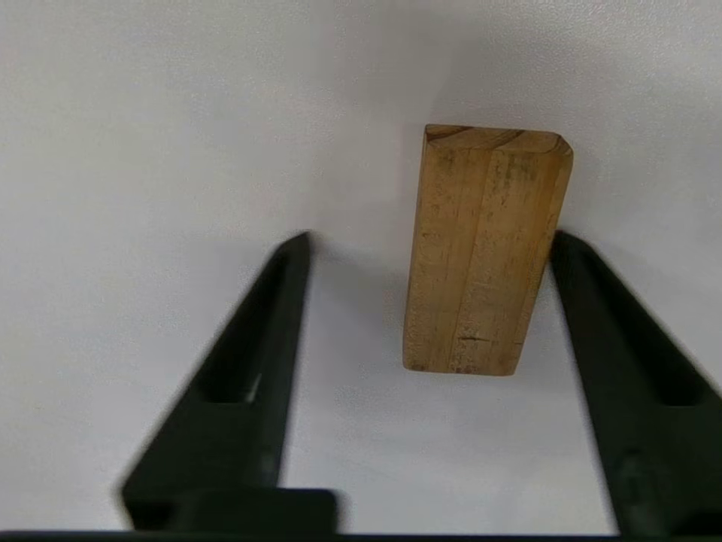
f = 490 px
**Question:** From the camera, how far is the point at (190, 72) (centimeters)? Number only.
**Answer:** 13.0

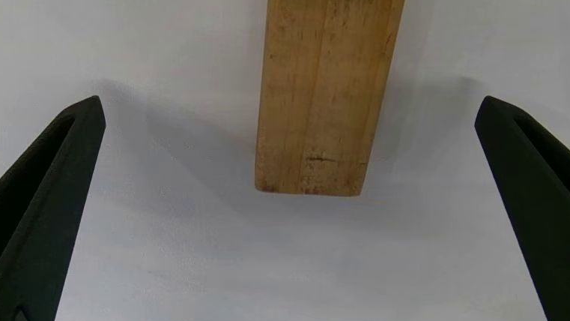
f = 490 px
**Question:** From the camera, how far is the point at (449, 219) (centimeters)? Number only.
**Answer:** 17.7

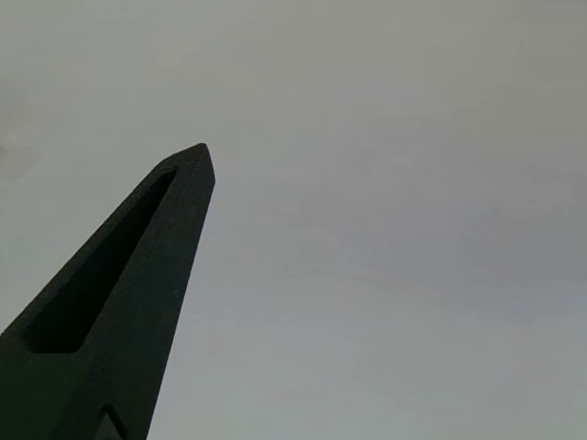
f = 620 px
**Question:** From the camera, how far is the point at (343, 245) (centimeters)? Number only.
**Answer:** 36.1

